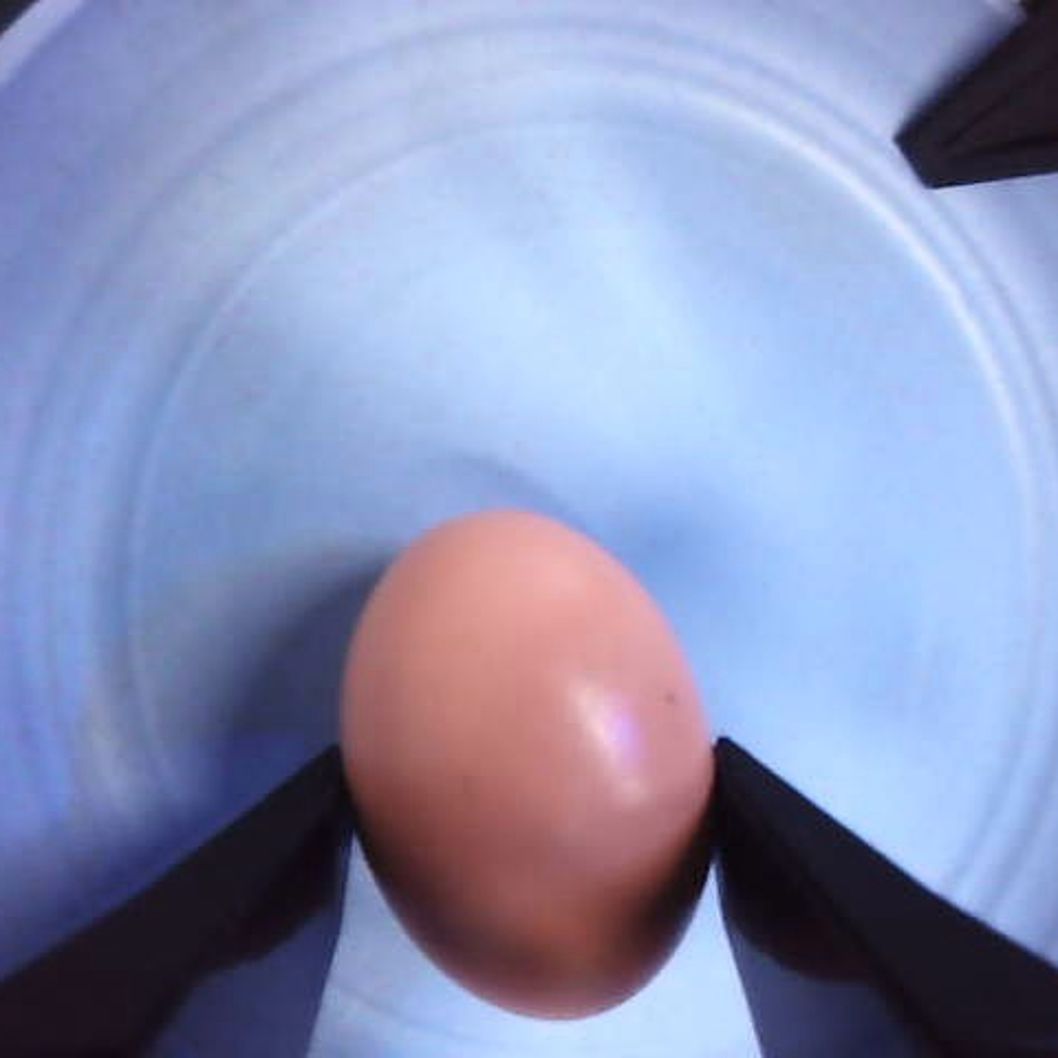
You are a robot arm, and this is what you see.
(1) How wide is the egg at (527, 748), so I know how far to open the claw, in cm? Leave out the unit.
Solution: 3.8
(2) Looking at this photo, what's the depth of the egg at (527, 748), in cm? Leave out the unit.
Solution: 9.4
